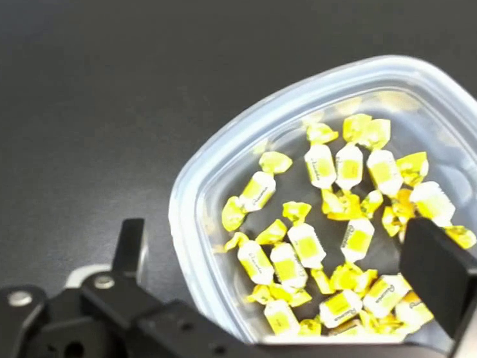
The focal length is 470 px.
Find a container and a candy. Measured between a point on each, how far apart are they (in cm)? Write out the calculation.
Container: pixel (391, 86), depth ≈ 25.0 cm
Candy: pixel (340, 307), depth ≈ 28.5 cm
Offset in the image plane ≈ 12.6 cm
Depth offset = 28.5 - 25.0 = 3.5 cm
Total distance = √(offset in the image plane² + depth offset²) = √(12.6² + 3.5²) = 13.1 cm
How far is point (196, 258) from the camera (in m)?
0.263
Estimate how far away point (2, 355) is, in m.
0.089
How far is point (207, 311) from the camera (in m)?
0.261
